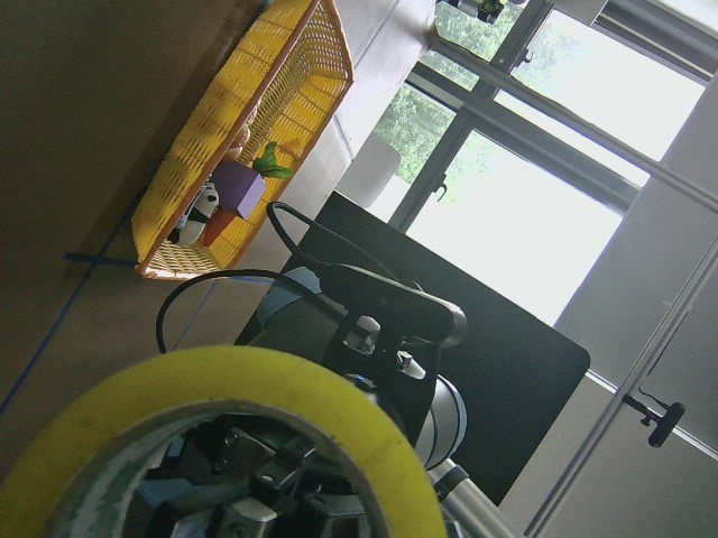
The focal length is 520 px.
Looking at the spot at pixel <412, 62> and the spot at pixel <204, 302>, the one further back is the spot at pixel <412, 62>.
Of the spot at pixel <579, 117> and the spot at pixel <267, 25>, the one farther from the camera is the spot at pixel <579, 117>.
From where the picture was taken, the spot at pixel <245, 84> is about 597 millimetres away.
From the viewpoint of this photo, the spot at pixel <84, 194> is 533 millimetres away.
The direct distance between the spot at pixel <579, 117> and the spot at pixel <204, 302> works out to 1034 millimetres.
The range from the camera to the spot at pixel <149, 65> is 510 millimetres.
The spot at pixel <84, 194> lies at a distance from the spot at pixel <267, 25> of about 282 millimetres.
